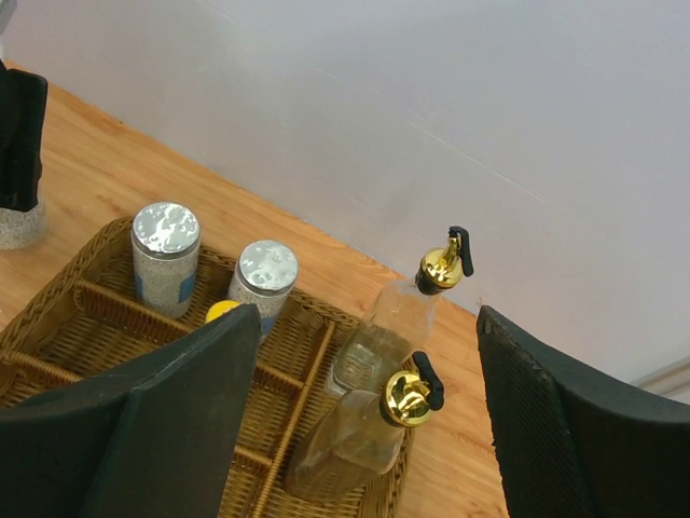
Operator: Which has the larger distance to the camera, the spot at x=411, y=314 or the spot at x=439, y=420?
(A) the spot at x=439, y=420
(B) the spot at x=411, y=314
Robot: A
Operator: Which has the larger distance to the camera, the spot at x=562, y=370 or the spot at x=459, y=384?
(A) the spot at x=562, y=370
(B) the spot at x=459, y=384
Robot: B
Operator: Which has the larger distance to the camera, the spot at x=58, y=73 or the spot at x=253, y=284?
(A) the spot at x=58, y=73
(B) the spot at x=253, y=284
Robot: A
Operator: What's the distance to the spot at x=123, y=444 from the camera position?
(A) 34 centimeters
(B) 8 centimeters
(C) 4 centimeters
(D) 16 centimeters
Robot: B
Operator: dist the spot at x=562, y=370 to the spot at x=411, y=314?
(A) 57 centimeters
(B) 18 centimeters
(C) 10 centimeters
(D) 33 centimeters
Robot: D
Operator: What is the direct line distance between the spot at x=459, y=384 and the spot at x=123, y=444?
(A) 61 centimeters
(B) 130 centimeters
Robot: A
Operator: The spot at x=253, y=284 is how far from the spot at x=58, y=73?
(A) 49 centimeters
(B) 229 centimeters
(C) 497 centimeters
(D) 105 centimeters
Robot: A
